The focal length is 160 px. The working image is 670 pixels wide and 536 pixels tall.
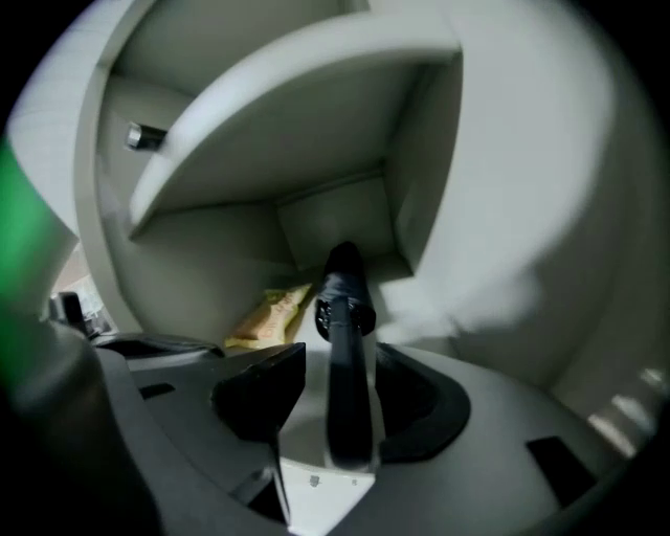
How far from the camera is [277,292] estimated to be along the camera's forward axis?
0.964 feet

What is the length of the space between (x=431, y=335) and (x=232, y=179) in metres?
0.286

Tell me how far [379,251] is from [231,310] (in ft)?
1.120

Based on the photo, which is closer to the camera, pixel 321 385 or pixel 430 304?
pixel 321 385

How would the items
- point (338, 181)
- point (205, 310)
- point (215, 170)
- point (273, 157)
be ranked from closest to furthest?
point (215, 170), point (273, 157), point (205, 310), point (338, 181)

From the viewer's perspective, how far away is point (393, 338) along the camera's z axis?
16.0 cm

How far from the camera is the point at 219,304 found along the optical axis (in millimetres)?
206

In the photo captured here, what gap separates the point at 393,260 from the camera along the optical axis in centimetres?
32.9

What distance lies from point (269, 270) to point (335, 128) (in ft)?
0.987

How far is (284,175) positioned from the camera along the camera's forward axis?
8.48 inches

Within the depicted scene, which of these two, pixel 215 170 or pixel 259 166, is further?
pixel 259 166

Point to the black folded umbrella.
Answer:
(345, 305)

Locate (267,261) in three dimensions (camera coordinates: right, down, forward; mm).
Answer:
(-155, -11, 337)

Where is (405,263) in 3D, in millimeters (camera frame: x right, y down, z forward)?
(137, -5, 299)

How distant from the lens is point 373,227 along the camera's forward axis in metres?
0.373

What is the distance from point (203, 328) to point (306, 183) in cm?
31.7

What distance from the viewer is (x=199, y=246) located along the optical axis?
0.186 m

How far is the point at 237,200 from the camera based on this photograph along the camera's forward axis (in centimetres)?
24.7
